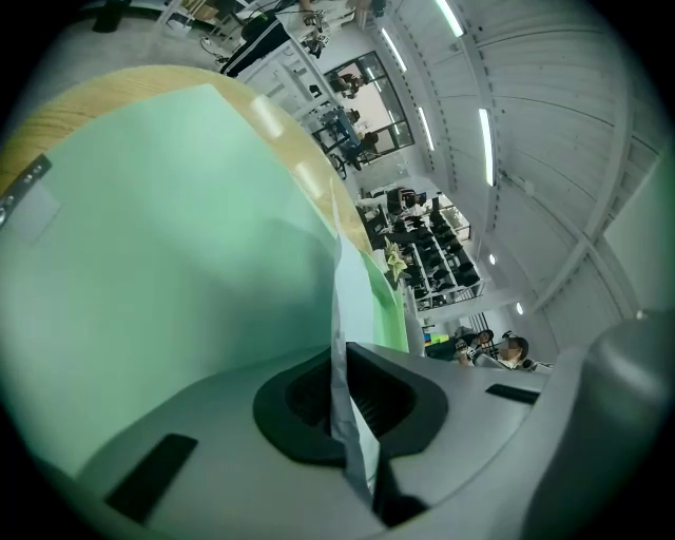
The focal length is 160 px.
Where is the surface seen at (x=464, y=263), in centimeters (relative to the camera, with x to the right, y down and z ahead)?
(199.9, -7.3, 216.0)

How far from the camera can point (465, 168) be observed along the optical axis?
277.7 centimetres

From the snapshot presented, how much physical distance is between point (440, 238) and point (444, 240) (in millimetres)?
107

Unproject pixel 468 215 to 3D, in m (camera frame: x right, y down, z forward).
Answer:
(3.228, -1.298, 3.225)

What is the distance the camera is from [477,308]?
2144mm

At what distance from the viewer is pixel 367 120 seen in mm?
3821

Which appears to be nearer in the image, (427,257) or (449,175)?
(427,257)

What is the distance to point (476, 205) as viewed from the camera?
9.740ft

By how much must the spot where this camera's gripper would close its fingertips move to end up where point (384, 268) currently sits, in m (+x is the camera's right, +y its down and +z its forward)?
(0.100, -0.052, 0.260)

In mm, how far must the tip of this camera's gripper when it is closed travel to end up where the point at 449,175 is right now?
5315

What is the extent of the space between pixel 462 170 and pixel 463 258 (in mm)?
2502

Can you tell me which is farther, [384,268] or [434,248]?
[434,248]

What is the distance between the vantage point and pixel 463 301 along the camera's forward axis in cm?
230.8

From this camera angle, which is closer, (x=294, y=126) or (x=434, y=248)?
(x=294, y=126)

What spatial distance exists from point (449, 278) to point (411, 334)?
2.022 metres

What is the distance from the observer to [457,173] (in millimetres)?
3284

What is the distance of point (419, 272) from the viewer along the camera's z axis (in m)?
2.605

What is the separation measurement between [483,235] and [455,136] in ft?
7.739

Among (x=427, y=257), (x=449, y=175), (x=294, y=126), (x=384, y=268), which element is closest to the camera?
(x=294, y=126)

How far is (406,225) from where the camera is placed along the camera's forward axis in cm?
336.7

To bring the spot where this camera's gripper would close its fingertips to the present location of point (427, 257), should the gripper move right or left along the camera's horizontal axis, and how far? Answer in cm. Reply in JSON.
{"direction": "right", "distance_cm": 160.6}

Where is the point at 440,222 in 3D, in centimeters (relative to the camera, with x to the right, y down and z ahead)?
(210.2, -95.1, 292.4)

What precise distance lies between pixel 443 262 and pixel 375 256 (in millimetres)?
2668

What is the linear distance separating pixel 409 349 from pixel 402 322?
0.500 meters

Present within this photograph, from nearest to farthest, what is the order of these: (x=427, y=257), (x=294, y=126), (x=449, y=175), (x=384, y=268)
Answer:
1. (x=294, y=126)
2. (x=384, y=268)
3. (x=427, y=257)
4. (x=449, y=175)

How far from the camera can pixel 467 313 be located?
7.258ft
